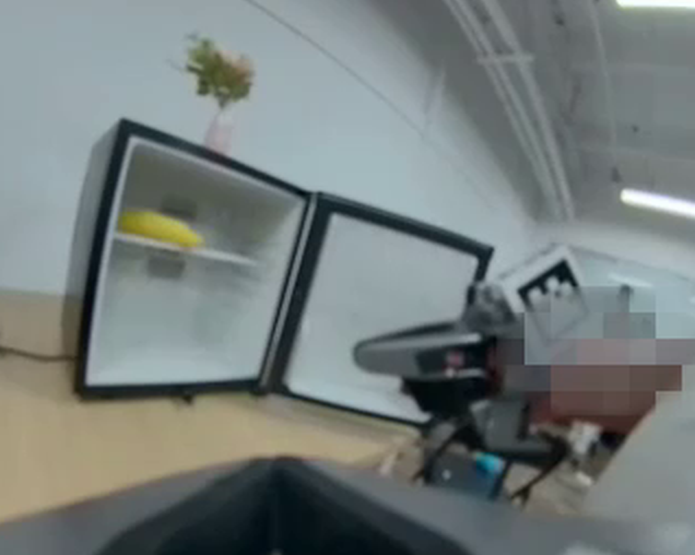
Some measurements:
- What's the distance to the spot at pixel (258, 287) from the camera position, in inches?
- It's about 29.3 inches away.
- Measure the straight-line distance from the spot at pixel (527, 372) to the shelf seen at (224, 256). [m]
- Somewhere around 0.565 meters.
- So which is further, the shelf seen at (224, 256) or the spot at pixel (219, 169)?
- That's the shelf seen at (224, 256).
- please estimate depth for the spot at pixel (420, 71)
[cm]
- Close to 219.8 centimeters.
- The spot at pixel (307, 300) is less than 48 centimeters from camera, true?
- no
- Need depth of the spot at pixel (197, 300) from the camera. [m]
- I'd estimate 0.759 meters.
